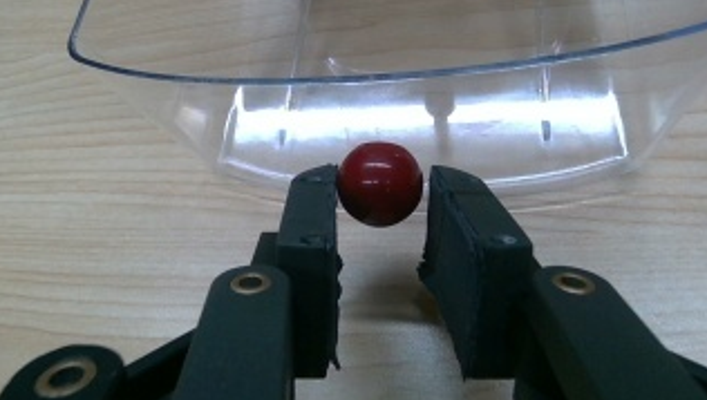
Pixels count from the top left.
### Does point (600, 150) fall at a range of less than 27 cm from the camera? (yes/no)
Yes

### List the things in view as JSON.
["red ball", "gripper fingers", "clear plastic container", "wood-grain surface"]

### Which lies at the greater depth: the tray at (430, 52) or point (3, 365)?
The tray at (430, 52)

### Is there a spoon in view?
No, there is no spoon in view.

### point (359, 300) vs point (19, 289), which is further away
Point (19, 289)

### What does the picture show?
A dark two-fingered gripper holds a shiny red ball near a clear plastic container on a light wood-grain surface.

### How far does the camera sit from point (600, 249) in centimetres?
11.5 cm

